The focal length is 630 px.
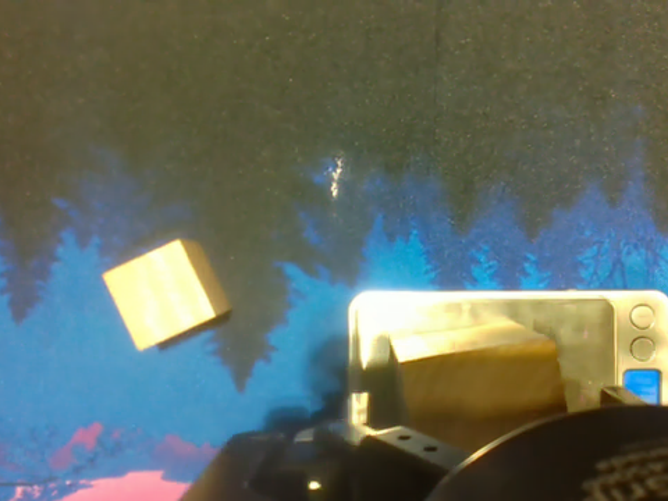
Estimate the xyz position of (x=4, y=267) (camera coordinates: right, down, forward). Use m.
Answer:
(-0.128, 0.007, 0.256)

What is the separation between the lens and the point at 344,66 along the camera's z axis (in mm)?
254

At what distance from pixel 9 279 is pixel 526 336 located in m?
0.198

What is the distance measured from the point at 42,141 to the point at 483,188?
17.6cm

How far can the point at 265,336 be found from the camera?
255mm

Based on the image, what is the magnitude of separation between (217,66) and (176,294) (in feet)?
0.308

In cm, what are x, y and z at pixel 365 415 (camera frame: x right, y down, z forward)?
(1.2, 6.4, 24.3)

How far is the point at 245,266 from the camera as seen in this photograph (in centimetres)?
25.5

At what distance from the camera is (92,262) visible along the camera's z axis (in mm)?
256

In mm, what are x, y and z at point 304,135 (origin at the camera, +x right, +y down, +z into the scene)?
(-12, -46, 254)

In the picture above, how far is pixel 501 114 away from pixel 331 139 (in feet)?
0.229

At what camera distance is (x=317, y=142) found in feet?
0.834

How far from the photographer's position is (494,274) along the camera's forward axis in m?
0.253

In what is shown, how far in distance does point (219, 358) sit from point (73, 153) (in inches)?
3.89

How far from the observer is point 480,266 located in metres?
0.253

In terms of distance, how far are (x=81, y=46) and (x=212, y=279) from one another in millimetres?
105

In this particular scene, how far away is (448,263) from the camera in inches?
9.97

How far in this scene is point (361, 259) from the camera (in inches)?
10.00
